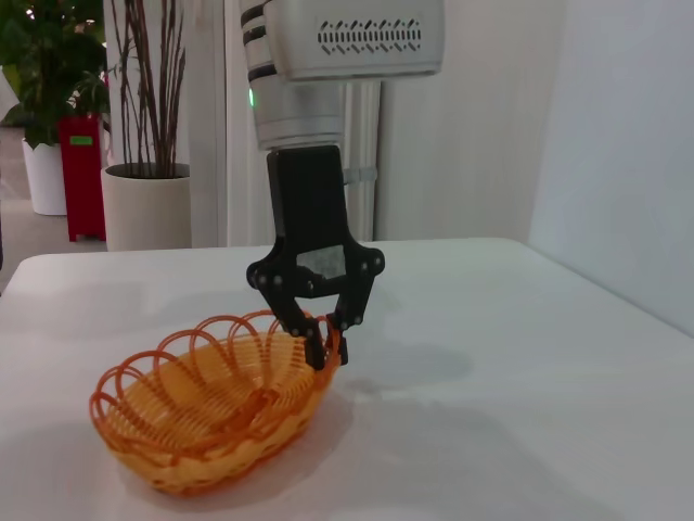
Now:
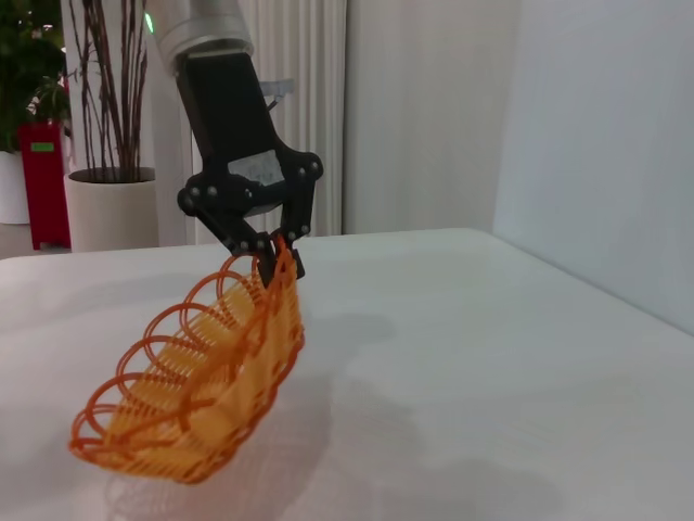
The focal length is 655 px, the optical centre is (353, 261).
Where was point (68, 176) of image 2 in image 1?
[106, 170]
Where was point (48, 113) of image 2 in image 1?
[87, 107]
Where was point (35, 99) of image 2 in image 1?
[75, 93]
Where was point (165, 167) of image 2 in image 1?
[200, 164]
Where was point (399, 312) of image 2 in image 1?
[431, 326]
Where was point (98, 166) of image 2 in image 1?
[134, 161]
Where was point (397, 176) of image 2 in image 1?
[431, 179]
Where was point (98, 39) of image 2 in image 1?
[138, 35]
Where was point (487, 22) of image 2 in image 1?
[529, 26]
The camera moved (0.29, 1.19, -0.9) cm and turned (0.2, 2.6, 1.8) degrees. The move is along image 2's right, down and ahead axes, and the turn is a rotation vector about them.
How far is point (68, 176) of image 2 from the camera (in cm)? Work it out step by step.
Match in image 1: (106, 170)
Lens distortion: small
Without the rotation = (106, 170) rotated by (-0.2, -2.6, -1.8) degrees = (69, 179)
Shift in y = 179 - 176 = 3 px, too small to triangulate
Estimated depth ~ 214.8 cm
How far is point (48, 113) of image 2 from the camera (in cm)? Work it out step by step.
Match in image 1: (87, 107)
Lens distortion: small
Without the rotation = (87, 107) rotated by (-0.2, -2.6, -1.8) degrees = (47, 115)
Shift in y = 115 - 113 = 2 px, too small to triangulate
Estimated depth ~ 267.3 cm
